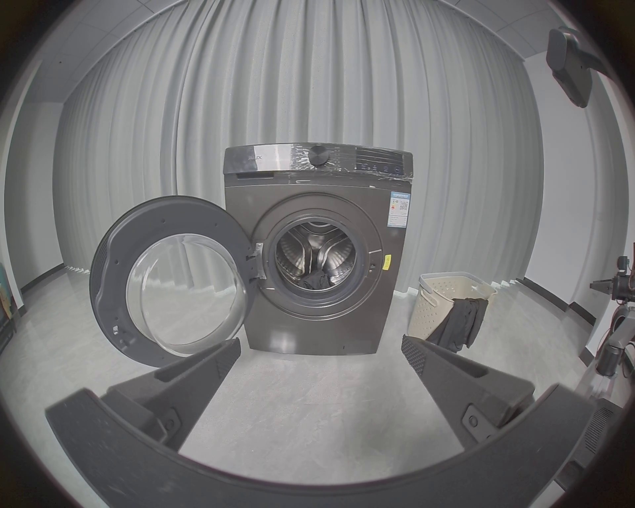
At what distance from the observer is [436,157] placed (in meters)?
0.93

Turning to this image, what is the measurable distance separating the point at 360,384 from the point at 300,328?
34.7cm

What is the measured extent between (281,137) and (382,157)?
2.356ft

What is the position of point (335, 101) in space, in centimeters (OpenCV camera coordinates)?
(10.8, -89.6, 80.5)

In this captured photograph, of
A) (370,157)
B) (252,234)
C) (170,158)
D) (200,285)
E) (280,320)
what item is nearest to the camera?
(370,157)

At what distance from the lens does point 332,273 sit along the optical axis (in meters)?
0.86

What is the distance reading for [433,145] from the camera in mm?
914

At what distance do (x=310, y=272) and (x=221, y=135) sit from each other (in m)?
1.00

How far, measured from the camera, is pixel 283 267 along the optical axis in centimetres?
70.3

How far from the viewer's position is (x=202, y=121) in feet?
2.57

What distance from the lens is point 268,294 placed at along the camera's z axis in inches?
24.29

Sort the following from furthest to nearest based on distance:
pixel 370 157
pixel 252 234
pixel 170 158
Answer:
pixel 170 158
pixel 252 234
pixel 370 157

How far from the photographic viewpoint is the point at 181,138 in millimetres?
806

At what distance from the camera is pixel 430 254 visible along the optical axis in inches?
44.56

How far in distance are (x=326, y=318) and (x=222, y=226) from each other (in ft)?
1.59

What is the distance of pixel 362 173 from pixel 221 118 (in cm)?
101.5

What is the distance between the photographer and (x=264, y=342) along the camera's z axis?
2.275 feet

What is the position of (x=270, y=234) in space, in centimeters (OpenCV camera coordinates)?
(-15.3, -6.2, 54.4)

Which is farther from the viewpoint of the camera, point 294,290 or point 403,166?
point 294,290

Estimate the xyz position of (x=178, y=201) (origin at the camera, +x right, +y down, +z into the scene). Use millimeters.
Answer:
(-306, -114, 305)

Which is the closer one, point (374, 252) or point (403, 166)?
point (403, 166)

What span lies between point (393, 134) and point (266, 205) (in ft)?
3.02

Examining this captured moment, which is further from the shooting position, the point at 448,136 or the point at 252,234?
the point at 448,136
